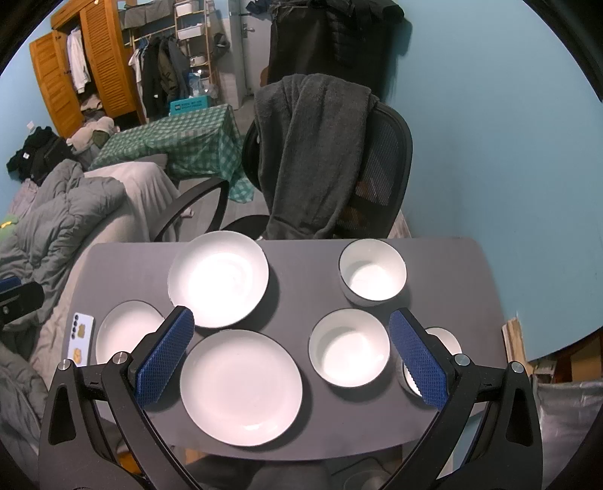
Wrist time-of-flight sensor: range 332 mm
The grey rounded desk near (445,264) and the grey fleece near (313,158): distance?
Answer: I'd say 368 millimetres.
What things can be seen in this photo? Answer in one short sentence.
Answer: The photo shows white dishes and a phone on a grey desk, an office chair, a bed with grey bedding, hanging clothes, an orange wardrobe and a gripper.
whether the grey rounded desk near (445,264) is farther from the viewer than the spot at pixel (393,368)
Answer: Yes.
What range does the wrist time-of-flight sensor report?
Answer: It reports 332 mm.
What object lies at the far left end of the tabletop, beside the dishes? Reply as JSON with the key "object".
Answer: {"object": "smartphone"}
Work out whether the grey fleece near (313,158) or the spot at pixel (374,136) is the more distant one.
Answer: the grey fleece near (313,158)
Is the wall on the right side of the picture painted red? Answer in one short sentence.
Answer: No, that wall is light blue.
